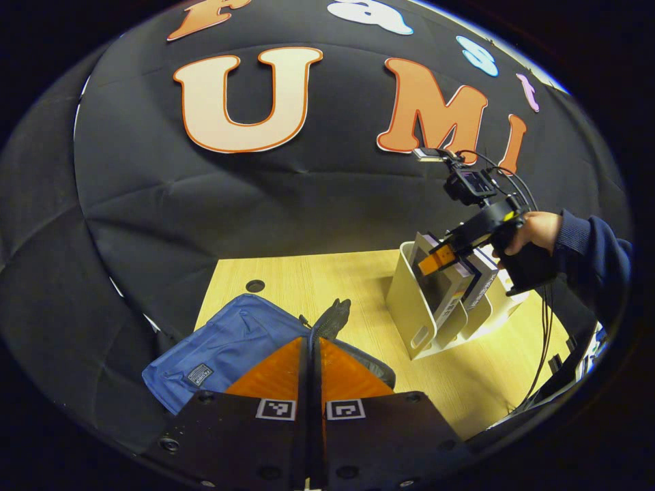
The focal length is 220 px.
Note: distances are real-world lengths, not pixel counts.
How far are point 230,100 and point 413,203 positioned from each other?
0.591m

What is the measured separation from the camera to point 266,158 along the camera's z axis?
46.2cm

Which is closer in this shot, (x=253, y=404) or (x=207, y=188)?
(x=253, y=404)

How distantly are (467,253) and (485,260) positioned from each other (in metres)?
0.112

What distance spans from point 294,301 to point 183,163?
50.4 cm

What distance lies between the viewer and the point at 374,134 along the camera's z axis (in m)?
0.452

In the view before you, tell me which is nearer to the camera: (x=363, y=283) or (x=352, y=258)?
(x=363, y=283)

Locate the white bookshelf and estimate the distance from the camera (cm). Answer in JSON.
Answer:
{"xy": [408, 307], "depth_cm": 45.7}

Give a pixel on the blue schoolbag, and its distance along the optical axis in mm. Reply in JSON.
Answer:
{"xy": [223, 341], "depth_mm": 319}

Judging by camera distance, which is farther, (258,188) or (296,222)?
(296,222)

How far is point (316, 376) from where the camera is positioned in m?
0.090

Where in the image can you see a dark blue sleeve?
[591, 252]

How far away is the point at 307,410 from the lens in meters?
0.063

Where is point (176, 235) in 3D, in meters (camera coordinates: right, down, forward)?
(-0.452, -0.038, 0.542)

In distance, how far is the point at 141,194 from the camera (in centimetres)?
39.3

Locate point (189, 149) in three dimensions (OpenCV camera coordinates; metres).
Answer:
(-0.319, -0.265, 0.394)

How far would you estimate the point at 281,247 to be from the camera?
0.687 m

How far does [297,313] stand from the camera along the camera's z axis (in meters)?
0.531

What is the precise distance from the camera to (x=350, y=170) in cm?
52.0

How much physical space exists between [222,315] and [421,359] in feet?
1.474
